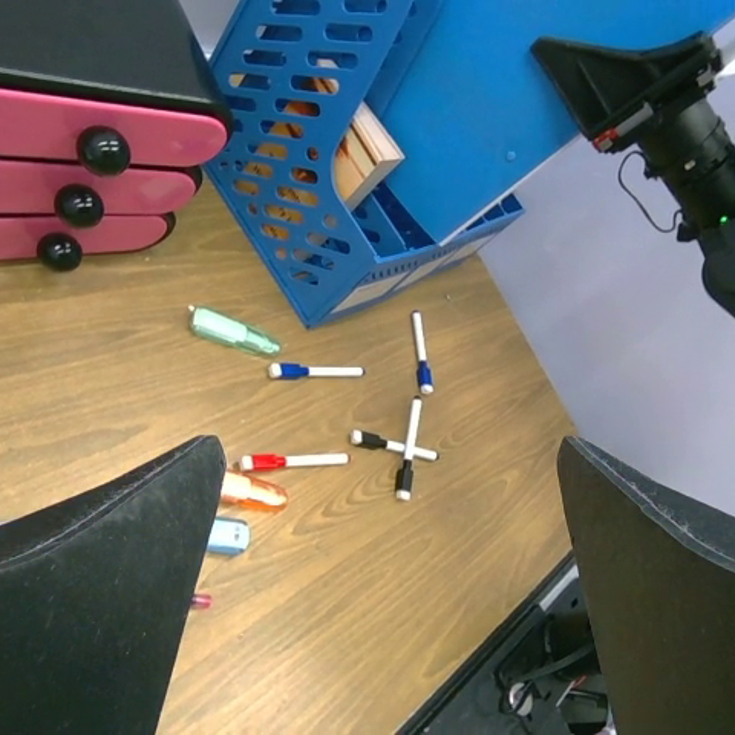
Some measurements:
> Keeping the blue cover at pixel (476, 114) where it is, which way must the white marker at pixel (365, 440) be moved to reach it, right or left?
Right.
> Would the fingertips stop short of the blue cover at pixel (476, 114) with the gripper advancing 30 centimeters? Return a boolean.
True
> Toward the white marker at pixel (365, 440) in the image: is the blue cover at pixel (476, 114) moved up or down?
Down.
